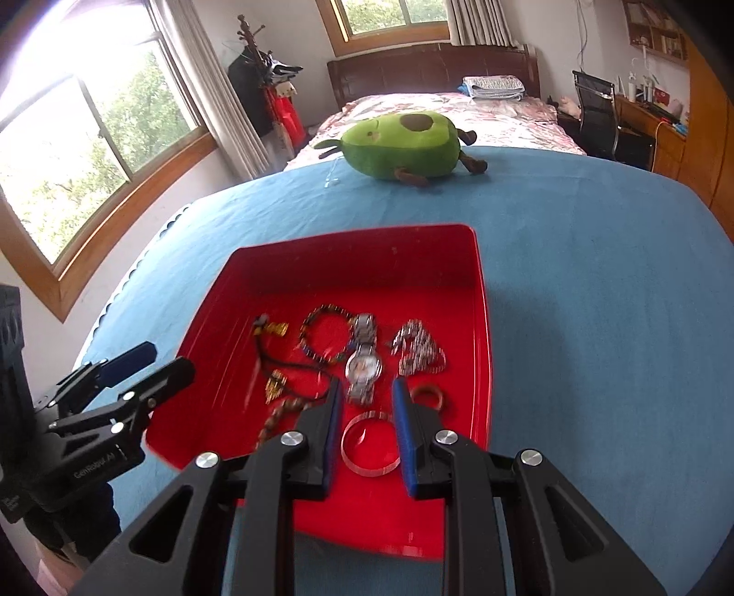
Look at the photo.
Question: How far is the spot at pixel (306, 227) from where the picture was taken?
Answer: Approx. 0.38m

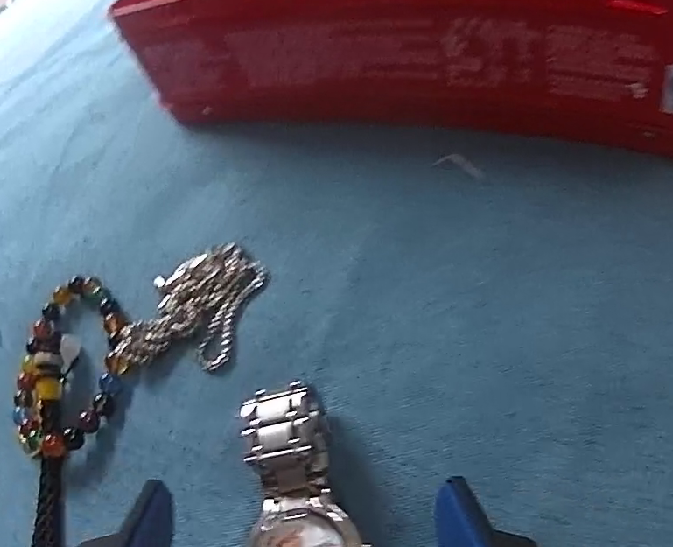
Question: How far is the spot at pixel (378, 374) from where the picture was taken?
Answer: Approx. 0.14m

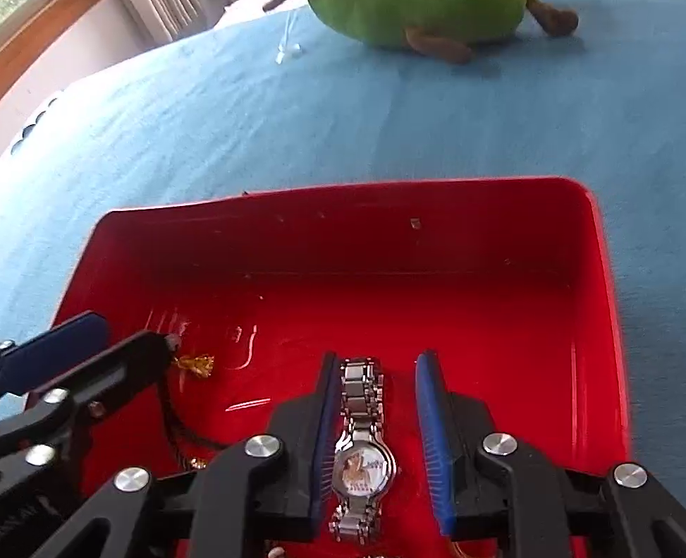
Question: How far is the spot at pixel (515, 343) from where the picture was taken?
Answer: Approx. 0.18m

